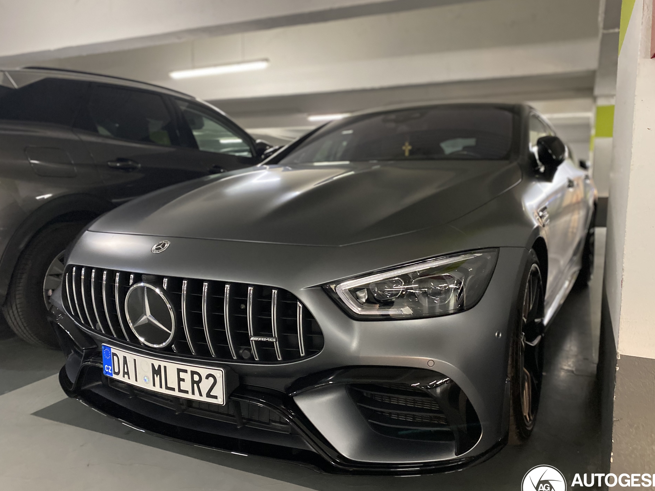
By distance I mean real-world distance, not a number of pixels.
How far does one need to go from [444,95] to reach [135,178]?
30.5 feet

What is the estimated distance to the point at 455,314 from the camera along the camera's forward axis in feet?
4.05

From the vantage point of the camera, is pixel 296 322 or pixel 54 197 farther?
pixel 54 197

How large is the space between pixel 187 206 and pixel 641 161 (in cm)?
131

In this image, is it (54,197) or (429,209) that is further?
(54,197)

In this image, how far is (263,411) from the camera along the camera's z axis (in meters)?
1.32

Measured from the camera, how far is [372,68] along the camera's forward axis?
29.3 feet

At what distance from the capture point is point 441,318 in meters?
1.23

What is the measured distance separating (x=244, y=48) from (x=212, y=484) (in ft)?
30.9

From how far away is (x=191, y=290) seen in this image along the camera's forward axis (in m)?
1.37

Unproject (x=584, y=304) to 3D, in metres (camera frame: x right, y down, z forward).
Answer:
(1.61, 0.37, 3.21)

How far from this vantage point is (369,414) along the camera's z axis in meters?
1.26

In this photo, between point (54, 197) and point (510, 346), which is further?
point (54, 197)

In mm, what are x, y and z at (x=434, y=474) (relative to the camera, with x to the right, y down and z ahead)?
(288, 618, 1383)

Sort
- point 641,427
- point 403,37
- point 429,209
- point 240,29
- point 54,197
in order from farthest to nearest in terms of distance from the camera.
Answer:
point 403,37 > point 240,29 > point 54,197 > point 429,209 > point 641,427

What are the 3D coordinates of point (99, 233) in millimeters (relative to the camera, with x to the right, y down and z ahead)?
(-738, -39, 1691)

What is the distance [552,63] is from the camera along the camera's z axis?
7687mm

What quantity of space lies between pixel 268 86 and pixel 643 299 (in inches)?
385

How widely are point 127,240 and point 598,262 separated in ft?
14.0

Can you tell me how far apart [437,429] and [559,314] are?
2043 mm

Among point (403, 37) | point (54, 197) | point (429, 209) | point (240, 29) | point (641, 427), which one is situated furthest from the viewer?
point (403, 37)

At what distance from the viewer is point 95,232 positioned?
171 centimetres

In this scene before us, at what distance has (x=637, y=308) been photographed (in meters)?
1.16
